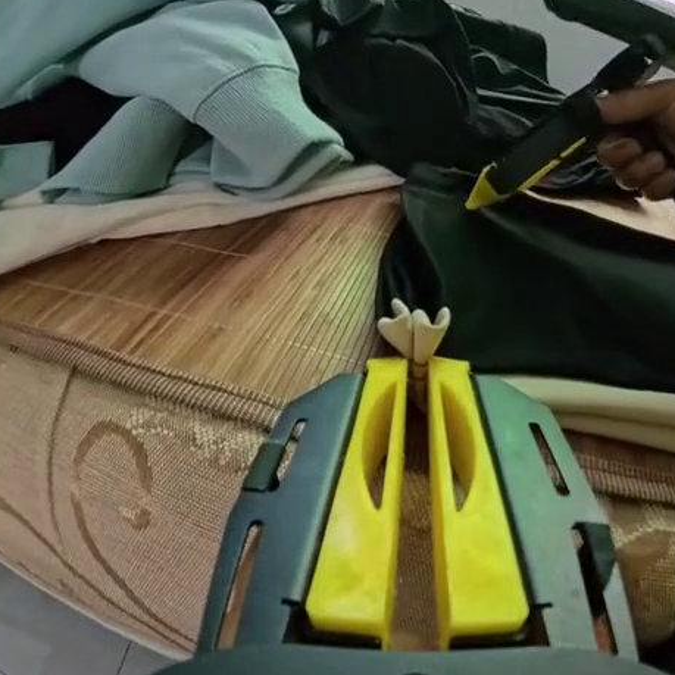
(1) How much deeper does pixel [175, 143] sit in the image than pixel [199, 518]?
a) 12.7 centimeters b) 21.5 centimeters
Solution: b
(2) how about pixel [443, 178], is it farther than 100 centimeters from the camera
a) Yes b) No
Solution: b
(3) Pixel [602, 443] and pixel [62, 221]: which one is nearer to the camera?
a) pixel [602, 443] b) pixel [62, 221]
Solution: a
